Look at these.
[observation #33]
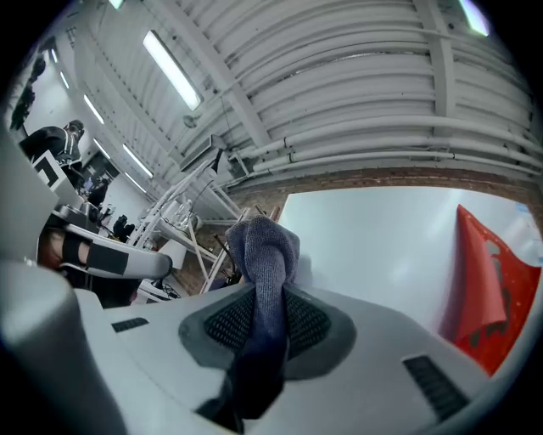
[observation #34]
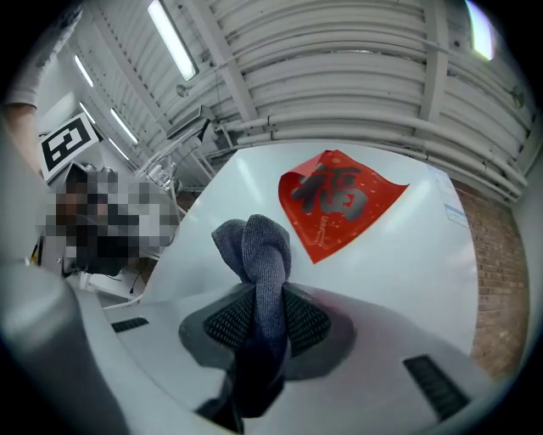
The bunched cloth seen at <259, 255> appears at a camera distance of ten centimetres.
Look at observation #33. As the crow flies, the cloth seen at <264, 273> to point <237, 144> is one hundred ninety-seven centimetres.
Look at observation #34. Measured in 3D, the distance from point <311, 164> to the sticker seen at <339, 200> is six centimetres.
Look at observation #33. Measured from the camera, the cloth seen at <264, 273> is ten centimetres away.
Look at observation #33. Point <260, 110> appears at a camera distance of one hundred nineteen centimetres.
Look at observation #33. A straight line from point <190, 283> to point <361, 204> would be one hundred fifty-two centimetres long.
